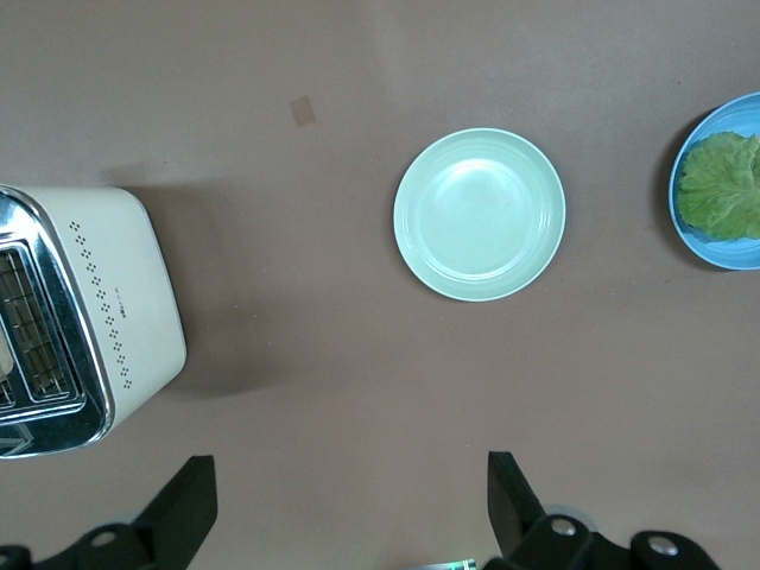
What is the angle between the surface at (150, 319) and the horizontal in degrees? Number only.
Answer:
90
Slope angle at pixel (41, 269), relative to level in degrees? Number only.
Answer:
2
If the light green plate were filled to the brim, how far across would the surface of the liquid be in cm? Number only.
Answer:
18.4
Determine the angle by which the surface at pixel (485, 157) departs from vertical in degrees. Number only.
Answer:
80
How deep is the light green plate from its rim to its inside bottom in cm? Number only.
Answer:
1.2
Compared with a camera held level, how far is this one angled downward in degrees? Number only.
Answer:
79
